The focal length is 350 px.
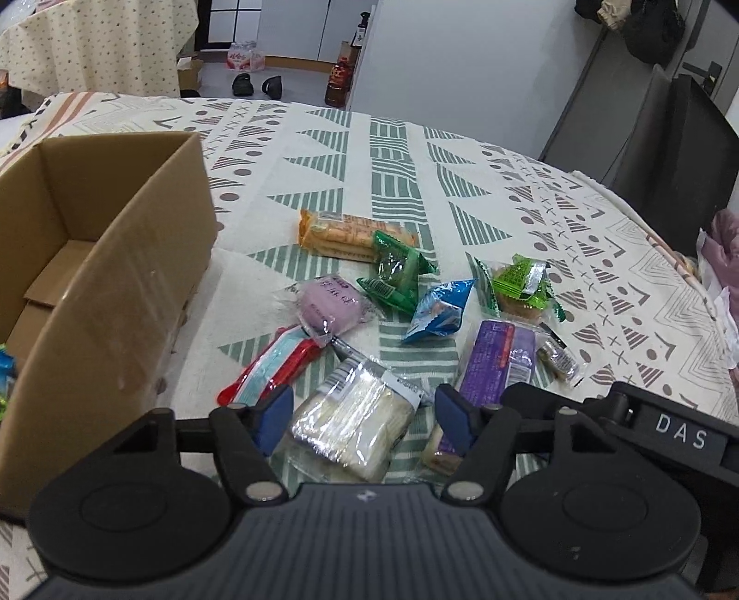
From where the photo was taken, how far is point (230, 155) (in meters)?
0.332

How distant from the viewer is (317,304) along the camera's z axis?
7.97 inches

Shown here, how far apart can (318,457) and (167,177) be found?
0.489 ft

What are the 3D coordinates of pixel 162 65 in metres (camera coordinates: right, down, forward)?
(-0.479, -0.574, 0.555)

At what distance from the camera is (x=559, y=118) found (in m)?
1.221

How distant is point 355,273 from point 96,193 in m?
0.203

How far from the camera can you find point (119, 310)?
4.28 inches

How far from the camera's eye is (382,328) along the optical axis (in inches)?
8.94

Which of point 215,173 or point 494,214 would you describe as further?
point 494,214

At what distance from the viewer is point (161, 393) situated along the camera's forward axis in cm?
16.1

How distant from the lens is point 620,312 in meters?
0.303

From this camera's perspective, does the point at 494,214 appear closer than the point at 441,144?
Yes

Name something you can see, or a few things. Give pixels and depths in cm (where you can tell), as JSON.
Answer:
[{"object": "cardboard box", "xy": [115, 276], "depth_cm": 10.4}, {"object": "clear sandwich pack", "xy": [353, 423]}]

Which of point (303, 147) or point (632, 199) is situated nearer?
point (303, 147)

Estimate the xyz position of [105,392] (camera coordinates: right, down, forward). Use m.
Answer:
(-0.098, 0.032, 0.099)

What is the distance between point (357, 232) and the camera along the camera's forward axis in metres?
0.251

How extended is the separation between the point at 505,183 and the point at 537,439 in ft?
1.369

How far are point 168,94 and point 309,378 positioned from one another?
0.841m
